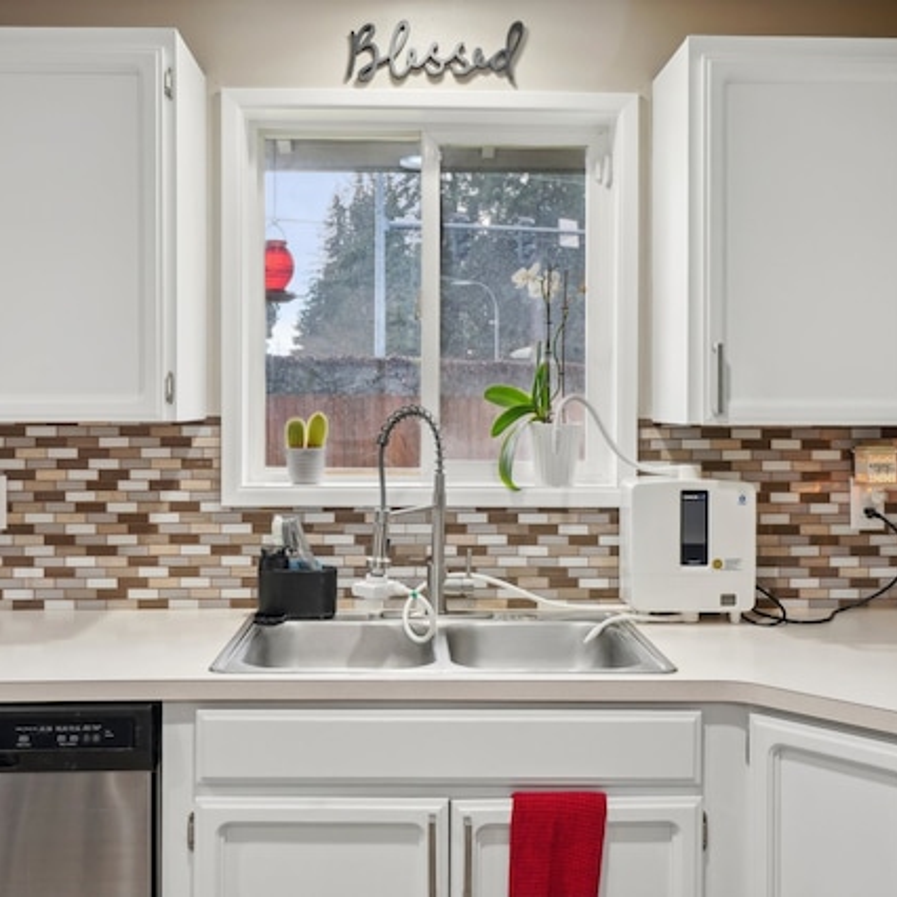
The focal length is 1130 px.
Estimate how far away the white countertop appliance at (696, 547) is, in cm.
245.7
